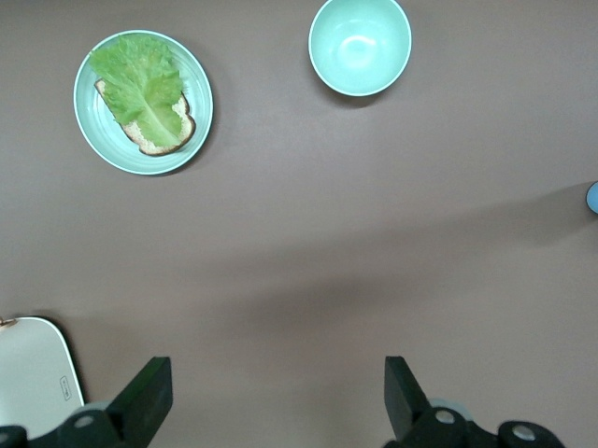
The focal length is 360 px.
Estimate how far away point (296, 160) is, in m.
0.548
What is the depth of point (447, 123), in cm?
53.7
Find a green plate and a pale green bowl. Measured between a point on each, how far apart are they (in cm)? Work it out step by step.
Green plate: pixel (105, 135), depth ≈ 53.4 cm
Pale green bowl: pixel (360, 37), depth ≈ 50.8 cm
Offset in the image plane ≈ 39.7 cm
Depth offset = 53.4 - 50.8 = 2.6 cm
Straight-line distance = √(offset in the image plane² + depth offset²) = √(39.7² + 2.6²) = 39.8 cm
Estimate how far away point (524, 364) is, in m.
0.598
